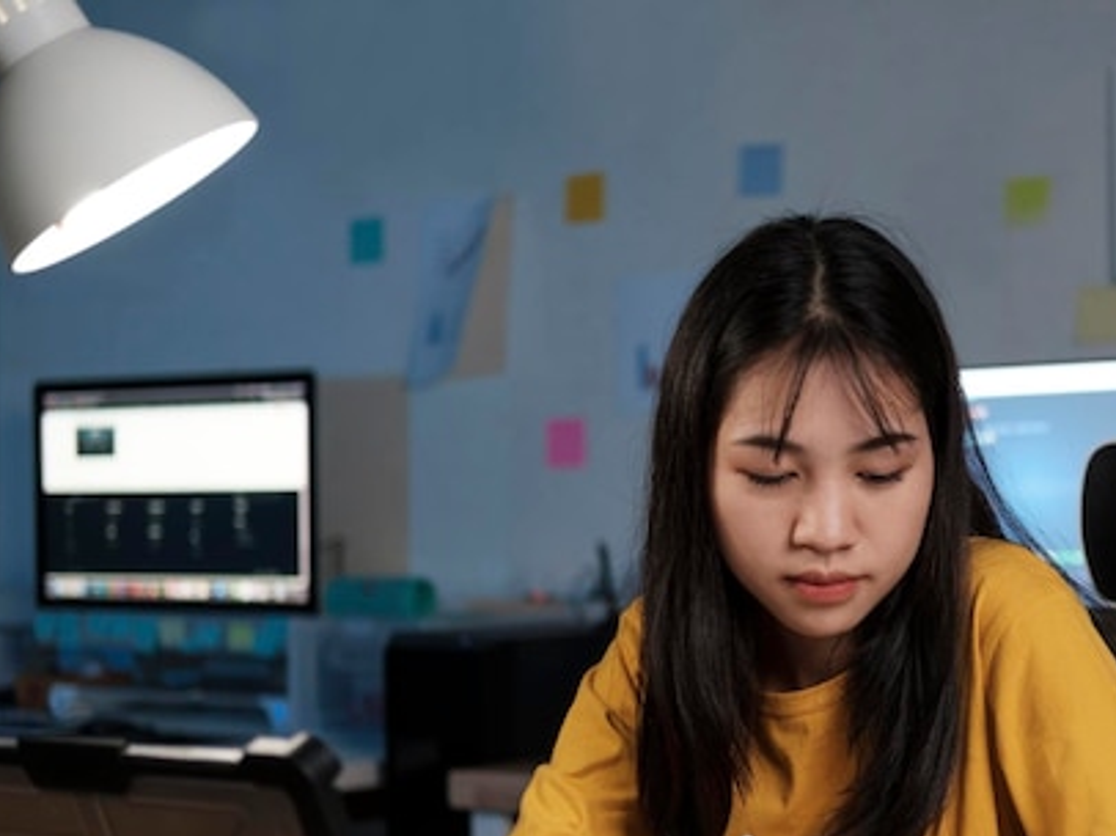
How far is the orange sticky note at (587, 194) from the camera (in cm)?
335.7
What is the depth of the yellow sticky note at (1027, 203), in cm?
294.1
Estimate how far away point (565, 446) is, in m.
3.38
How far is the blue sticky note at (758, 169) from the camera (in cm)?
318.4
